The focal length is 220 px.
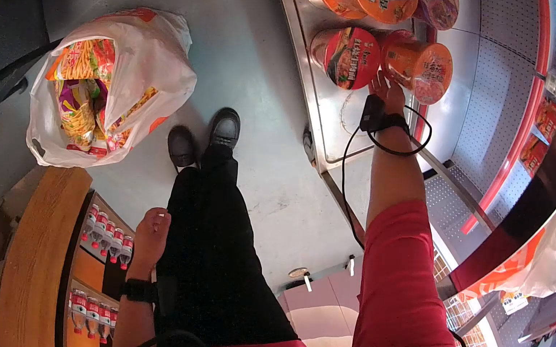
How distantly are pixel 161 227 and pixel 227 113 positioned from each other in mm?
440

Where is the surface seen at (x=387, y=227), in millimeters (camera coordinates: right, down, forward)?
(126, 62, 228)

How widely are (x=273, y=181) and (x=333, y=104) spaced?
1.530 feet

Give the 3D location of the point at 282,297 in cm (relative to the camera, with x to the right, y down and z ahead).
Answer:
(4.4, 109.9, 174.2)

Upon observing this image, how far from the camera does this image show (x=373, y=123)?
1.081 ft

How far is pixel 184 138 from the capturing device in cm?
67.5

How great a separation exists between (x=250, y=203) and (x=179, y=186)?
393 millimetres

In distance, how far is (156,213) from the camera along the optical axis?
0.372 meters

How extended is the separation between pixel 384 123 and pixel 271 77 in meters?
0.440

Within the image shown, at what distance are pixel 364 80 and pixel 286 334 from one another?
1.911ft

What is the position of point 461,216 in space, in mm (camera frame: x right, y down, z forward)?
(964, 228, 851)

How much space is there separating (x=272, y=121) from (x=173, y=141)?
34.8 centimetres

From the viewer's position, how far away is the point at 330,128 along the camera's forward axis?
61.8 centimetres

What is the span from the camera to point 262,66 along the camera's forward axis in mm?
626

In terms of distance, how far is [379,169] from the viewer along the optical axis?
29.6cm

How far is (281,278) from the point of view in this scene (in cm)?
173.5

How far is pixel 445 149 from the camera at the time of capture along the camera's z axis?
875mm

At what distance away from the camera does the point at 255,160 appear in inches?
33.41
